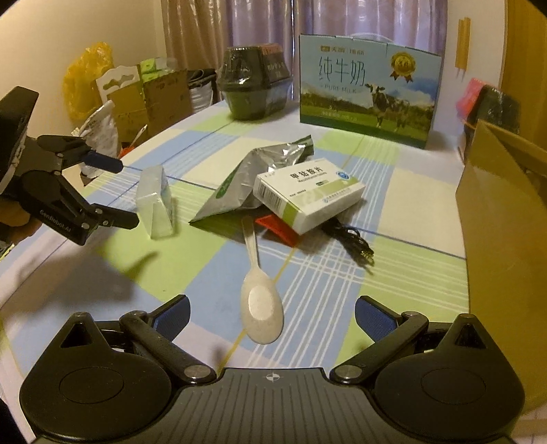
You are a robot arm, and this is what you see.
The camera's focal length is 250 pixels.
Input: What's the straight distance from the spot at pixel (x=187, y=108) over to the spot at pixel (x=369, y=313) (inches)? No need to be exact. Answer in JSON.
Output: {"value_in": 59}
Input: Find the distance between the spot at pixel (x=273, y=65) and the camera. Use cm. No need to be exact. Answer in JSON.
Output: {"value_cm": 51}
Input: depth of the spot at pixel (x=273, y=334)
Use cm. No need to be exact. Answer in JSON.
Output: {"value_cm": 19}
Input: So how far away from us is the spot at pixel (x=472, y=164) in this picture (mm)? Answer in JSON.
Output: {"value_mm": 261}
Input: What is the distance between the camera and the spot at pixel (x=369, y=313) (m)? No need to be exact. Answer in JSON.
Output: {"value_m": 0.11}
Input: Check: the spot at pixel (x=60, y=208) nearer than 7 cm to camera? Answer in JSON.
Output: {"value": false}
